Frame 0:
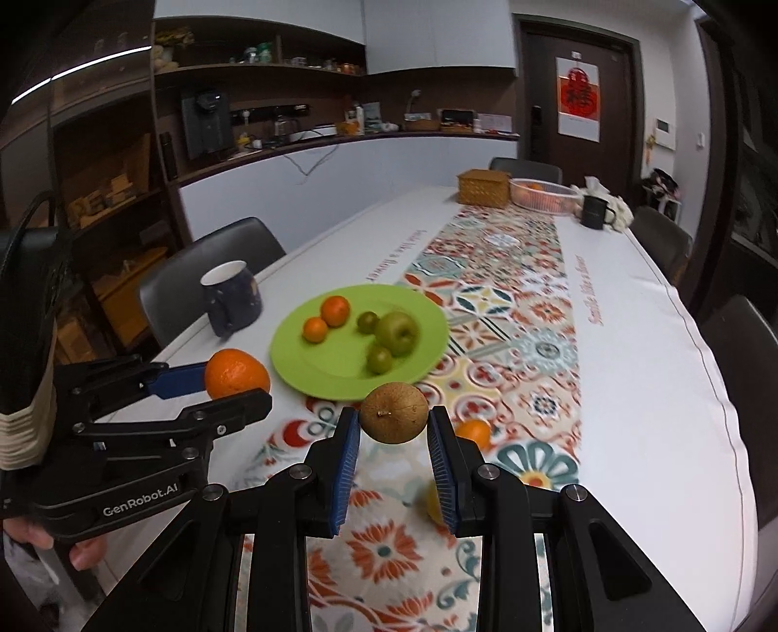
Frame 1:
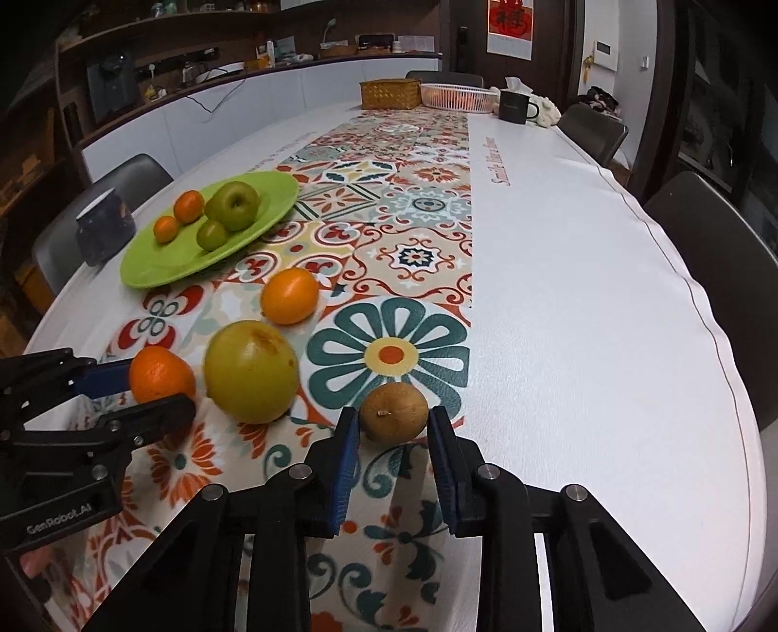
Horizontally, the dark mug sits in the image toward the right.
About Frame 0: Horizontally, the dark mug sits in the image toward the left.
